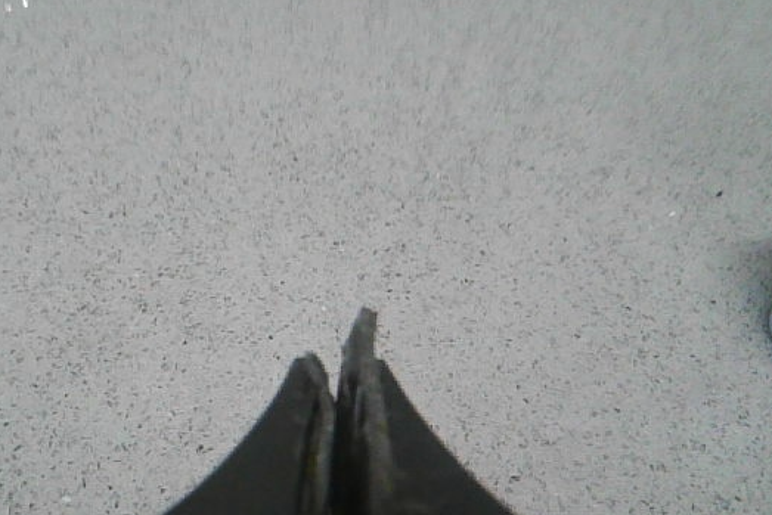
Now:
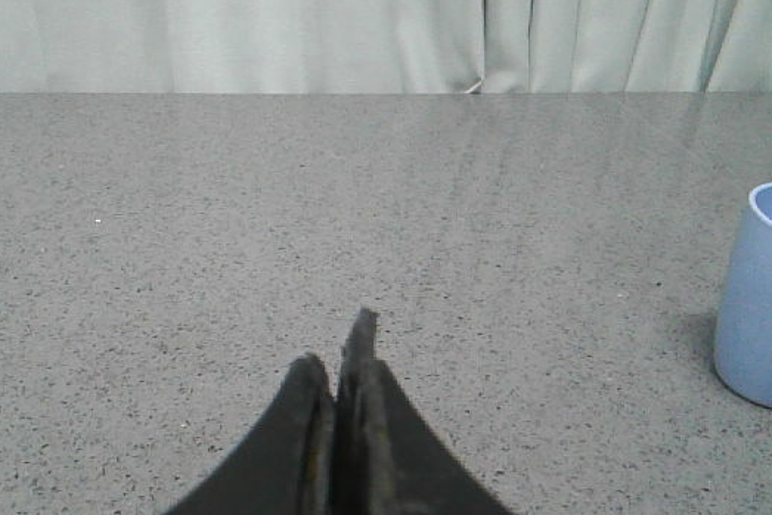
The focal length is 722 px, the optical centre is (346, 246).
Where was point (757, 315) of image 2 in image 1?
out of view
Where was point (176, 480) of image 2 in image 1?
[162, 494]
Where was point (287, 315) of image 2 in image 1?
[282, 251]
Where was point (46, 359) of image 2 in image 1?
[11, 322]
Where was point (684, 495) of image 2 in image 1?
[713, 503]
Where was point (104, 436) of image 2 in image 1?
[81, 433]
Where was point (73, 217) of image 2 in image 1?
[27, 99]
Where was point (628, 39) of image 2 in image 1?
out of view
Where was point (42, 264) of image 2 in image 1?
out of view
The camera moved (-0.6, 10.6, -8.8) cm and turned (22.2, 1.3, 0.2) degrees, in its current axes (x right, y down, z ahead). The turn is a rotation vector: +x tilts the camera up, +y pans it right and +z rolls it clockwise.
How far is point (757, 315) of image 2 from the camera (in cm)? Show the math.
In image 1: out of view, so can't triangulate
Depth ≈ 37.1 cm
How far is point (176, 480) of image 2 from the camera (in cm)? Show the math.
In image 1: (162, 494)
Lens distortion: small
Without the rotation = (162, 494) rotated by (-22.2, -1.3, -0.2) degrees = (96, 882)
Disparity in y = 882 − 480 = 402 px
Pixels from centre = 882 − 246 = 636 px
Depth = (focal length × move down − pixels from centre × move ahead) ÷ disparity = (722 × 10.6 − 636 × (-8.8)) ÷ 402 = (7653.2 − (-5596.8)) ÷ 402 = 13250 ÷ 402 = 33.0 cm
